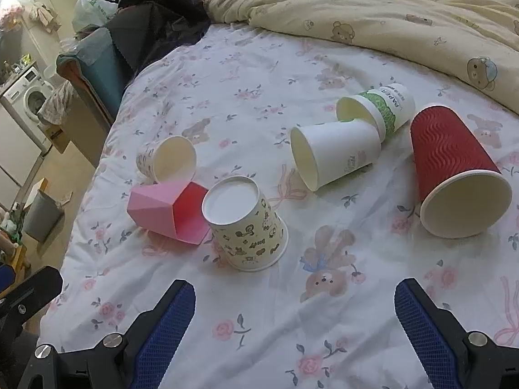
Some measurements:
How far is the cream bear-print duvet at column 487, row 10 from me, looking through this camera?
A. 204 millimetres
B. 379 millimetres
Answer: B
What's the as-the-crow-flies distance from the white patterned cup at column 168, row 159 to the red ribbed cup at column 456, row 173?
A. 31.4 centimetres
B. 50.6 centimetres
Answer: A
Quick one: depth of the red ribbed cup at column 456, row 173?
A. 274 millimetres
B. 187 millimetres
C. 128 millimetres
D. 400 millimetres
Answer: B
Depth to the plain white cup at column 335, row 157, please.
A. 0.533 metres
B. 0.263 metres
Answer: B
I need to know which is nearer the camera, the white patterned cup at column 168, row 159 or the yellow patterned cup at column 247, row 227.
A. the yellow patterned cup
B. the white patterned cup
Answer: A
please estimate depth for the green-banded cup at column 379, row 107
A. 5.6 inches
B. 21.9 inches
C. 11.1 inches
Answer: C
